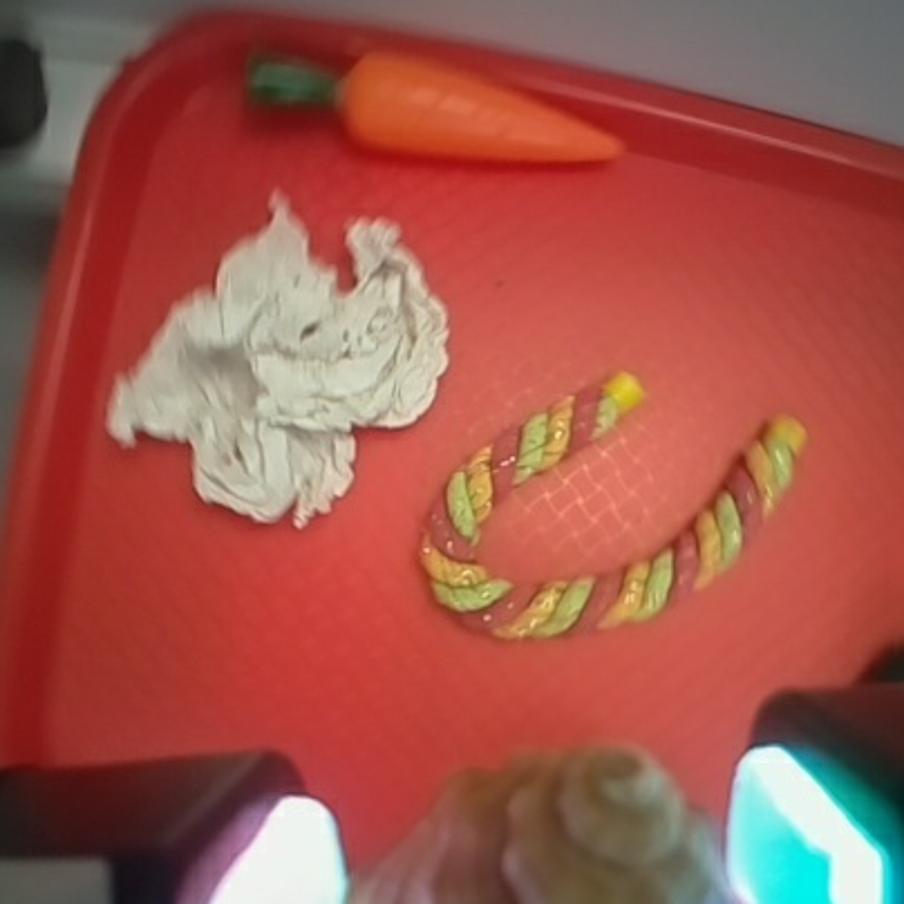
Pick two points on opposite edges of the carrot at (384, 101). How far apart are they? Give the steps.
Real size ≈ 11.6 cm
Edge pixels: (249, 82), (607, 133)
Apparent size = √((607 - 249)² + (133 - 82)²) = 362 px
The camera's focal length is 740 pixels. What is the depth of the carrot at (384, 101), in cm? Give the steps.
Depth = focal length · real size / apparent size = 740 · 11.6 / 362 = 23.7 cm
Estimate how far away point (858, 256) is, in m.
0.259
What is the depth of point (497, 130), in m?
0.235
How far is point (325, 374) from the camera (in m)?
0.221
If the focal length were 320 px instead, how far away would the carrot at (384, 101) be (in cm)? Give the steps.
Depth = focal length · real size / apparent size = 320 · 11.6 / 362 = 10.3 cm
